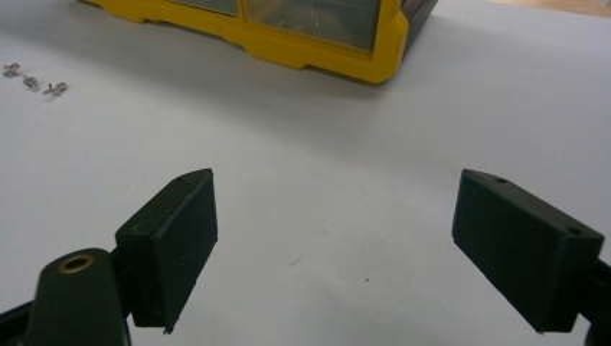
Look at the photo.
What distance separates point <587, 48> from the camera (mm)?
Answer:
271 mm
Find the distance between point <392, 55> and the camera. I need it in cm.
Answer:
21.2 cm
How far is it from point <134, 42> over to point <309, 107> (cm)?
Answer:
19.7 cm
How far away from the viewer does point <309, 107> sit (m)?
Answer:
0.234 m
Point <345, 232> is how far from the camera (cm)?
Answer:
17.1 cm
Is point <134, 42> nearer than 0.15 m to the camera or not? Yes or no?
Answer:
No
